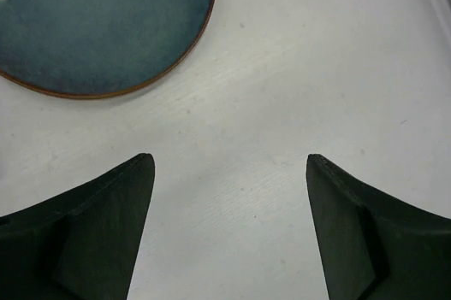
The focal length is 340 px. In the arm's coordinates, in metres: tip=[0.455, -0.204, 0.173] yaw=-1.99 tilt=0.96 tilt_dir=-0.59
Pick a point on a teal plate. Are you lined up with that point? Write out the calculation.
Teal plate: pixel (86, 0)
Going straight down, the gripper lands at: (192, 150)
Offset right in the picture ≈ -0.092 m
Offset up in the picture ≈ 0.127 m
Picture right, in the arm's axes = (cos(yaw), sin(yaw)) = (cos(-1.99), sin(-1.99)) = (-0.407, -0.913)
Picture up, in the arm's axes = (-sin(yaw), cos(yaw)) = (0.913, -0.407)
Move = offset right × picture right + offset up × picture up = -0.092 × (-0.407, -0.913) + 0.127 × (0.913, -0.407) = (0.153, 0.032) m
Goal = tip + move = (0.455, -0.204) + (0.153, 0.032) = (0.608, -0.172) m
Length of the move = √(0.153² + 0.032²) = 0.156 m
Lined up (within 0.02 m)? 0.156 ≥ 0.02, so no
